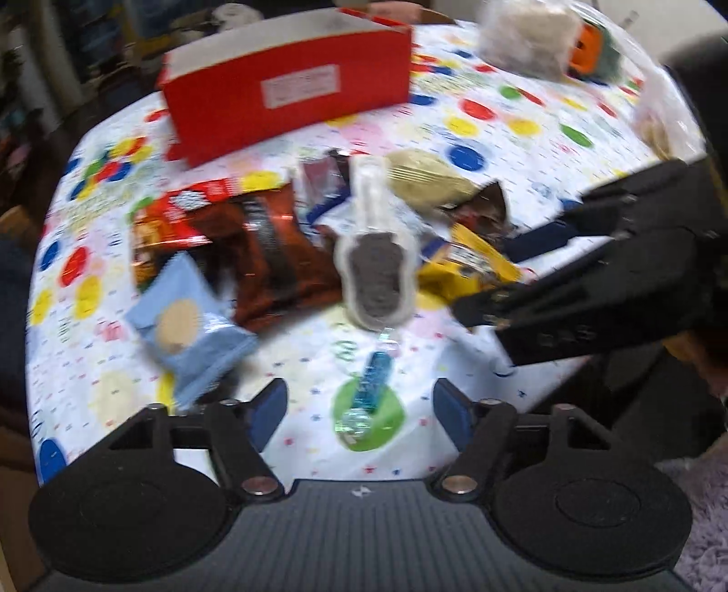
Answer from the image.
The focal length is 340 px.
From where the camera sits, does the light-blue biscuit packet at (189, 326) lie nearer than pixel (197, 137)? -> yes
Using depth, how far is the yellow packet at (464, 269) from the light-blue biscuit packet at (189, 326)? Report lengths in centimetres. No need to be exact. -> My estimate is 17 centimetres.
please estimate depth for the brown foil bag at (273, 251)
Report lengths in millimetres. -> About 192 millimetres.
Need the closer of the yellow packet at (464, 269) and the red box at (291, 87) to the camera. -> The yellow packet, it seems.
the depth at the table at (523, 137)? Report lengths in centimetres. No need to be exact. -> About 34 centimetres from the camera.
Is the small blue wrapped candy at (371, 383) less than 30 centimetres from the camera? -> yes
